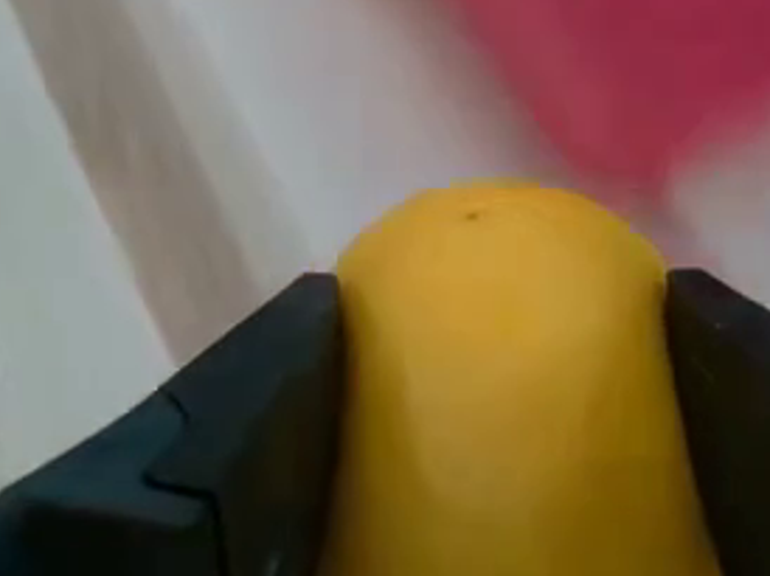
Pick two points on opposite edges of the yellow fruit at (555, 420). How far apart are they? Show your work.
Physical span ~ 3.4 cm
Edge pixels: (344, 420), (681, 420)
Apparent span = 681 - 344 = 337 px
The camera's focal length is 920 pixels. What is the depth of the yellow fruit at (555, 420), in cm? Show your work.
Distance = focal length * physical span / apparent span = 920 * 3.4 / 337 = 9.3 cm
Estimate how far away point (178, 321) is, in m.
0.233
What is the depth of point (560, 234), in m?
0.100
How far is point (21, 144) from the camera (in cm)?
25.3
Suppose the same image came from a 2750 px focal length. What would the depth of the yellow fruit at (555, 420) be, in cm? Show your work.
Distance = focal length * physical span / apparent span = 2750 * 3.4 / 337 = 27.7 cm
